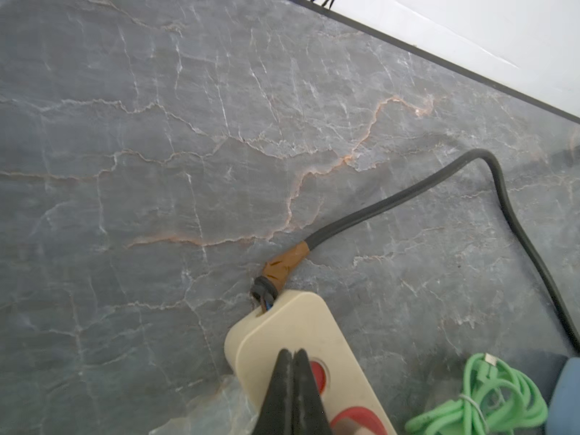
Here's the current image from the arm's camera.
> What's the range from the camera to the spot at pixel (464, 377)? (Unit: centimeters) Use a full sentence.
The z-distance from the camera to the spot at pixel (464, 377) is 15 centimeters.
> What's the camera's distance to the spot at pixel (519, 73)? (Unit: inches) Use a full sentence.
The spot at pixel (519, 73) lies at roughly 12 inches from the camera.
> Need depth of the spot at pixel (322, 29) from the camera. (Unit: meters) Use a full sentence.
Measured from the camera, the spot at pixel (322, 29) is 0.19 meters away.
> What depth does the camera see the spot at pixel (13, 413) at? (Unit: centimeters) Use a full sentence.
From where the picture was taken, the spot at pixel (13, 413) is about 9 centimeters away.
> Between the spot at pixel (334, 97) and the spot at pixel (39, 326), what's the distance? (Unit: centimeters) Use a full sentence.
A straight line from the spot at pixel (334, 97) to the spot at pixel (39, 326) would be 20 centimeters long.
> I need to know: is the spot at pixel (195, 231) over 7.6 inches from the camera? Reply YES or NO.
NO.
